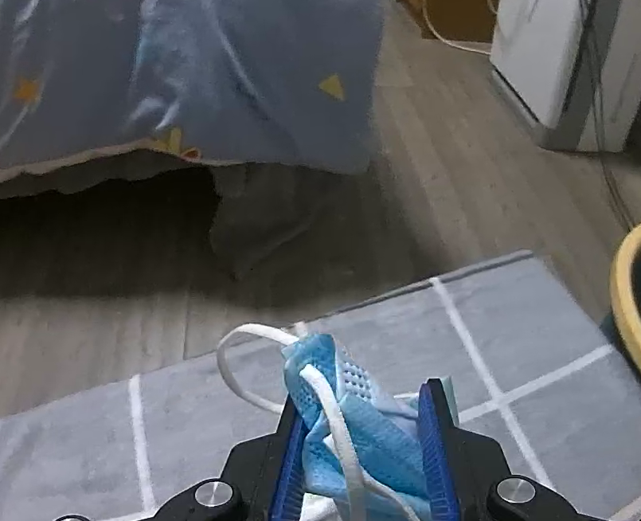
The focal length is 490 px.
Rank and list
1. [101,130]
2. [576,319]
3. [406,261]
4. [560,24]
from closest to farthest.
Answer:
[576,319] < [101,130] < [406,261] < [560,24]

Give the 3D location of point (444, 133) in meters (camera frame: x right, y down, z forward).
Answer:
(0.259, -0.272, 0.994)

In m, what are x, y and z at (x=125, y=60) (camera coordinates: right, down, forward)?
(-0.235, -0.236, 0.516)

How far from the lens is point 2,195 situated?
649mm

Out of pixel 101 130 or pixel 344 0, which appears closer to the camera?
pixel 344 0

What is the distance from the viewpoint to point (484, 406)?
0.314 metres

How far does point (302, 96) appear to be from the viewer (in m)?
0.550

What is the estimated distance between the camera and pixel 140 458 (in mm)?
293

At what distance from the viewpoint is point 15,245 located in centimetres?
77.2

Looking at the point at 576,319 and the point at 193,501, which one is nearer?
the point at 193,501

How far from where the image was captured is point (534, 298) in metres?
0.375

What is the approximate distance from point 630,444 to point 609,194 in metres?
0.732

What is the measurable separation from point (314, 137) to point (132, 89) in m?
0.231

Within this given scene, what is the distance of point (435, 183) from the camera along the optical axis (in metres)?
0.867

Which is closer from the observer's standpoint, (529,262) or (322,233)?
(529,262)

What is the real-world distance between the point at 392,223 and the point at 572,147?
0.499 meters

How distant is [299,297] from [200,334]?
0.482 feet

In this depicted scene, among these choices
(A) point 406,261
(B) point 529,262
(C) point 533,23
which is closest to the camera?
(B) point 529,262

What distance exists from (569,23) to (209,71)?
698 millimetres

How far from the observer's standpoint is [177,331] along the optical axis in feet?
2.119

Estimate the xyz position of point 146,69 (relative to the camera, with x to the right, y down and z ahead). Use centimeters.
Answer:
(-20.6, -22.2, 51.8)

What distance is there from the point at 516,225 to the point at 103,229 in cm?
71.0

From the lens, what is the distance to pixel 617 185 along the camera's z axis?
883mm
